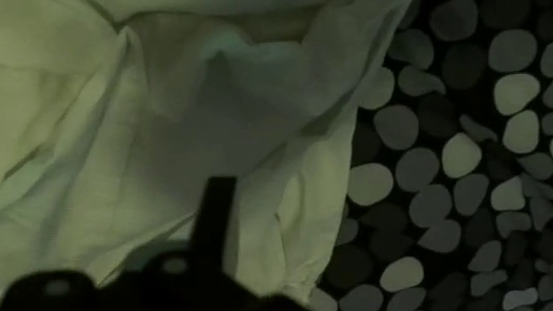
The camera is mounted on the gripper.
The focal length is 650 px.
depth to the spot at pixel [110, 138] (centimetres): 28
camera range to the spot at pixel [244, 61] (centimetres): 27
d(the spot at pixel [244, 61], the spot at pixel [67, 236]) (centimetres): 12
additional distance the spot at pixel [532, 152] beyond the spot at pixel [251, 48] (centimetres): 15
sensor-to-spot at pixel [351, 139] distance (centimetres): 34
